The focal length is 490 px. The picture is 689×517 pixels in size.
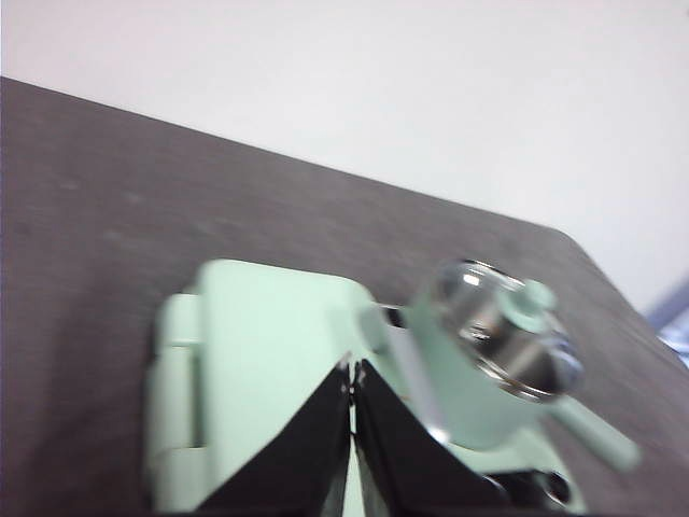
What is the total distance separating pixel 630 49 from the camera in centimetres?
85.7

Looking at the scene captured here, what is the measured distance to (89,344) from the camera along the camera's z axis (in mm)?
401

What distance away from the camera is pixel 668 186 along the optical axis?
1.163 meters

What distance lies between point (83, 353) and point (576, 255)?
99.2cm

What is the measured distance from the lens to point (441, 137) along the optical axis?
2.873ft

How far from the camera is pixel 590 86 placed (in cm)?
89.2

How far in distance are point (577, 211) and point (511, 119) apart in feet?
1.186

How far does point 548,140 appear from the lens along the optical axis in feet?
3.130

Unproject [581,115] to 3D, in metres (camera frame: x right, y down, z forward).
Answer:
(0.435, -0.272, 0.935)

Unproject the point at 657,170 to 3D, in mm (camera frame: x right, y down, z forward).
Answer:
(687, -199, 1109)

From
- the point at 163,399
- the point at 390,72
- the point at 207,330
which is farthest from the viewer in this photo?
the point at 390,72

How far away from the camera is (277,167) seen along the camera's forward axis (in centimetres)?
75.9

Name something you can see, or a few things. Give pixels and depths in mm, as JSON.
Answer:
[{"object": "flat rectangular mint-green griddle cover", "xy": [269, 355], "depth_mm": 360}]

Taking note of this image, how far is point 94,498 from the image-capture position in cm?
32.4

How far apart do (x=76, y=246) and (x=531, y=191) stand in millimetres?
873

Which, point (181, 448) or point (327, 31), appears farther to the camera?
point (327, 31)

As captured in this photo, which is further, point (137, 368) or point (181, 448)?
point (137, 368)

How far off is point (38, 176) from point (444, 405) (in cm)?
46.6
